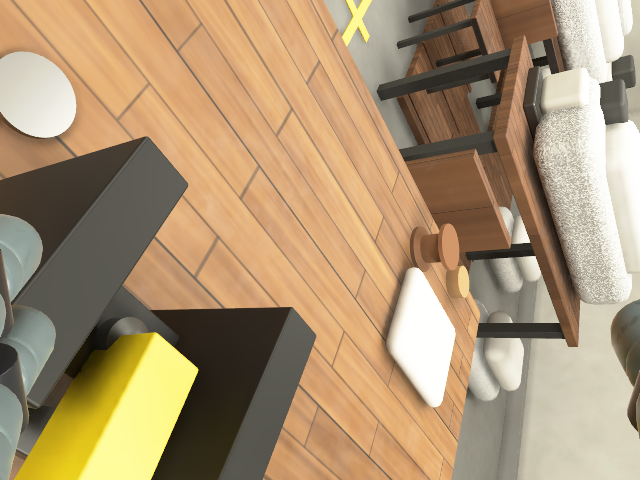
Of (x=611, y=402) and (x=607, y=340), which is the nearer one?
(x=611, y=402)

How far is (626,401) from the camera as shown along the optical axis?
3.72m

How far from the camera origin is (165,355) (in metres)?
0.29

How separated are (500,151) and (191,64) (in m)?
1.62

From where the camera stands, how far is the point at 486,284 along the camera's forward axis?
12.847 ft

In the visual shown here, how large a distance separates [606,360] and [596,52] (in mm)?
2218

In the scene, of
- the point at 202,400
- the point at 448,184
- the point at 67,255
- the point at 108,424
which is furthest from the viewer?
the point at 448,184

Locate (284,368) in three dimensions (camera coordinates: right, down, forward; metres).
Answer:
(-0.022, 0.081, 0.340)

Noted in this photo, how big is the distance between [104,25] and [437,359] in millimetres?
780

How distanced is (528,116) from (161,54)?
6.399 ft

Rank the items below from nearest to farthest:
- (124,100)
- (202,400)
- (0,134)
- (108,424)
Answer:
(108,424), (202,400), (0,134), (124,100)

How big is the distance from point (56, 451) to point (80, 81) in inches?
13.44

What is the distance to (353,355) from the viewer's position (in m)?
0.83

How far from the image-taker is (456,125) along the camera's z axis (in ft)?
11.46

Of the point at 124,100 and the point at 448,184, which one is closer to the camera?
the point at 124,100

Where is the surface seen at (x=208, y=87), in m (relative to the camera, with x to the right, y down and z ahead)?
(-0.128, -0.175, 0.618)

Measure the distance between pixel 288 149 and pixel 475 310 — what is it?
77.4cm

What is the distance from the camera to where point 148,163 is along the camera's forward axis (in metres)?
0.27

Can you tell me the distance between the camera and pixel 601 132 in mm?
2071

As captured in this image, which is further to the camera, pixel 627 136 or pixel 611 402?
pixel 611 402

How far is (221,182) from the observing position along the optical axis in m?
0.62

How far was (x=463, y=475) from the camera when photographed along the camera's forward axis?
10.596ft

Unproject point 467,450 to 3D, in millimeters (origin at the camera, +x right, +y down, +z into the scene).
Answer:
(909, 1297, 3319)
